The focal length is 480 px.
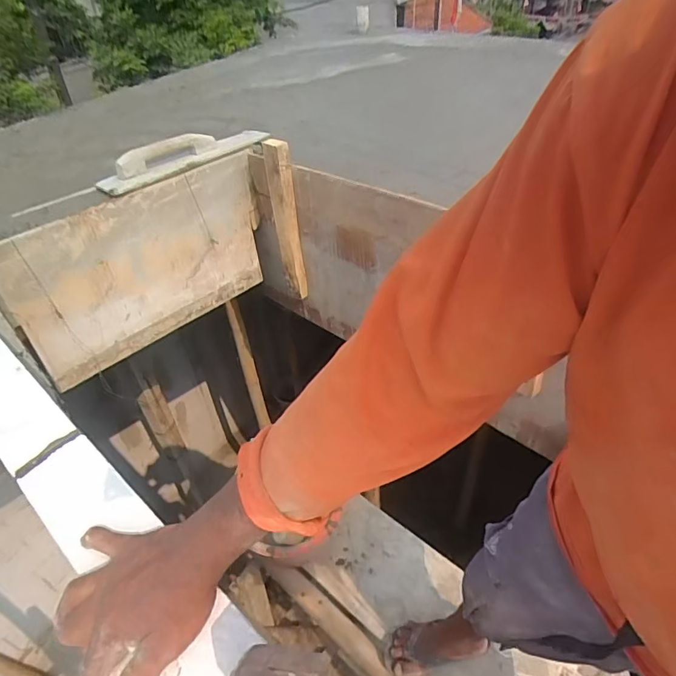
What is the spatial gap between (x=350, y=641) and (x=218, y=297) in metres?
0.949

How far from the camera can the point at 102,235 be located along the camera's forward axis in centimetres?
110.5

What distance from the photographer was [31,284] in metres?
1.045

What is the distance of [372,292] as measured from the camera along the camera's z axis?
1.239m

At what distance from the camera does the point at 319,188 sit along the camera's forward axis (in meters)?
1.160

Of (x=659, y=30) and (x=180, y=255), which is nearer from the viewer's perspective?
(x=659, y=30)

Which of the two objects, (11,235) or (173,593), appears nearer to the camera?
(173,593)

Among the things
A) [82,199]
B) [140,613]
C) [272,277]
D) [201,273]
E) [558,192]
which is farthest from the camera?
[272,277]

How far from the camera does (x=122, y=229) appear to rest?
113.1cm

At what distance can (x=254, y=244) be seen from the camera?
1.401 m

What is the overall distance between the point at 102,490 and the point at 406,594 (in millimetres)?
917

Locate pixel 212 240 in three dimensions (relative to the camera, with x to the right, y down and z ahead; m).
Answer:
(-0.340, -0.264, 1.314)

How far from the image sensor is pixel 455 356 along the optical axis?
268mm

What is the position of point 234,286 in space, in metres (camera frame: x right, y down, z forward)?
(-0.306, -0.152, 1.432)

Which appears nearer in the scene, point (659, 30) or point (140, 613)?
point (659, 30)

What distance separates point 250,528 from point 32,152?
5.269 ft

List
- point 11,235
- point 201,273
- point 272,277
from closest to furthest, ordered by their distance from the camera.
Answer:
point 11,235
point 201,273
point 272,277

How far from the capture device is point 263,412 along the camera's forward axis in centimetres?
233.1

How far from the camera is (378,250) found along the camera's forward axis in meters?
1.137

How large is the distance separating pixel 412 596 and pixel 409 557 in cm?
9.4

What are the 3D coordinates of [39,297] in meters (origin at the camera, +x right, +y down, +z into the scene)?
(-0.658, -0.090, 1.066)

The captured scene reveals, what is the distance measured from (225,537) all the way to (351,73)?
2.343 meters

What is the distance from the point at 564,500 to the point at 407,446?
0.796ft
